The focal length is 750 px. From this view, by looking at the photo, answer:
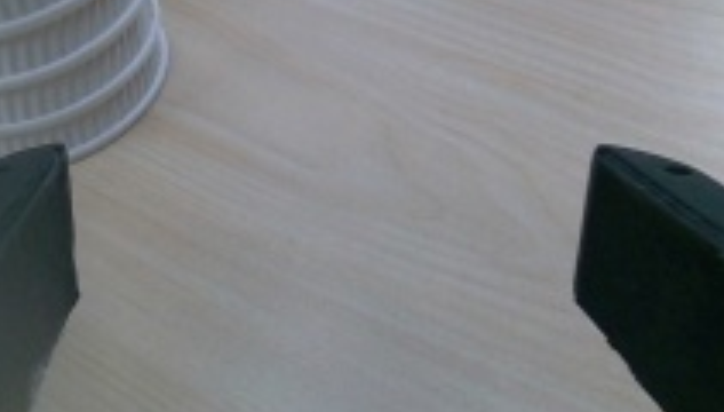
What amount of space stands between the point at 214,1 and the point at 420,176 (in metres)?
0.095

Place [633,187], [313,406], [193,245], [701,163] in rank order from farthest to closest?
1. [701,163]
2. [193,245]
3. [313,406]
4. [633,187]

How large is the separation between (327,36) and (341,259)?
81 mm

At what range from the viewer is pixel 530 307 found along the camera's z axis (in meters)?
0.172

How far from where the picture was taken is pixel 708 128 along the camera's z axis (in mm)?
206

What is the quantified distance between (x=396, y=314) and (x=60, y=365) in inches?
2.91

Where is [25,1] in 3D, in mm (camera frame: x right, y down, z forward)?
(-74, -45, 153)

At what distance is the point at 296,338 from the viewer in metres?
0.164

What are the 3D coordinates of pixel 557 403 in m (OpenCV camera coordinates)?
(0.038, 0.039, 0.159)

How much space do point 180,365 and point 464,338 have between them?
61mm

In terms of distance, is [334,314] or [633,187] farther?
[334,314]

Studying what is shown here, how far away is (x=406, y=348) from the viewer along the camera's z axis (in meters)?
0.164

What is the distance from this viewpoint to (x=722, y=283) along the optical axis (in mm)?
80

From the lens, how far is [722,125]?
0.678 ft

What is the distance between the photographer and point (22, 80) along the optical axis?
166 mm

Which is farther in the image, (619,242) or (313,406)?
(313,406)

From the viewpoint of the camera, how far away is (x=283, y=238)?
7.06 inches

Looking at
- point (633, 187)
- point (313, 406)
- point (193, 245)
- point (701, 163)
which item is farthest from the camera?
point (701, 163)

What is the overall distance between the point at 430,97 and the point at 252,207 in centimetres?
6.1

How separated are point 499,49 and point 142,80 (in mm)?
104

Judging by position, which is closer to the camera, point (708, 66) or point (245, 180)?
point (245, 180)

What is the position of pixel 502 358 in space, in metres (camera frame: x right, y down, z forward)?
(0.028, 0.032, 0.164)

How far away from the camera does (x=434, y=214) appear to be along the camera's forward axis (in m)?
0.185
